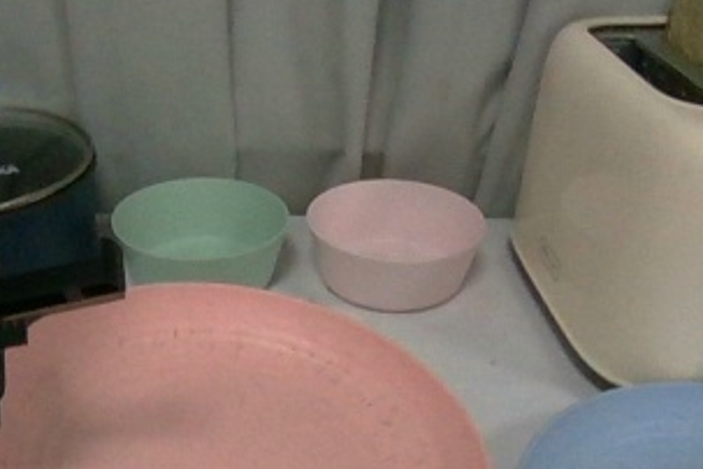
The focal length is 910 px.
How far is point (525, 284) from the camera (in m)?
0.610
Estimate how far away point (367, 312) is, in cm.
60.2
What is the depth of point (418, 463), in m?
0.458
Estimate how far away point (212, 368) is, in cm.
50.7
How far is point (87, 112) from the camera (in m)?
0.628
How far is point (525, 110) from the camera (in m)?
0.614
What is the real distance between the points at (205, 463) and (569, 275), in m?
0.269
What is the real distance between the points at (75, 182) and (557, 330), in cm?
31.2
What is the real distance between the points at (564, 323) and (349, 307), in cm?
13.7
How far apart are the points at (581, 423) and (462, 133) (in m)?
0.255
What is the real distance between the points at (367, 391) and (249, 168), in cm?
24.9
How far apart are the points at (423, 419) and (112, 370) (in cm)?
16.7
